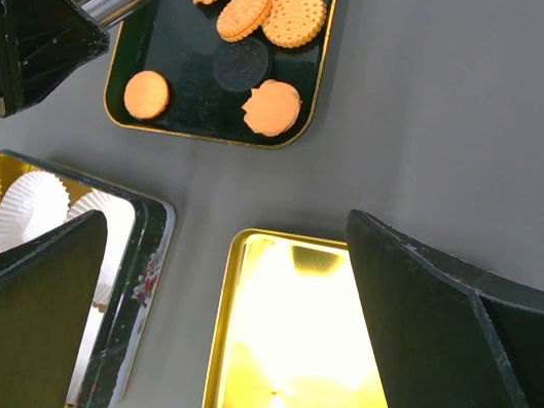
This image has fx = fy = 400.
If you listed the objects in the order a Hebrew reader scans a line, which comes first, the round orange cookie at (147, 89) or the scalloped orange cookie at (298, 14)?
the scalloped orange cookie
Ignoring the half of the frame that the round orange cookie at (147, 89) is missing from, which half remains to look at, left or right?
left
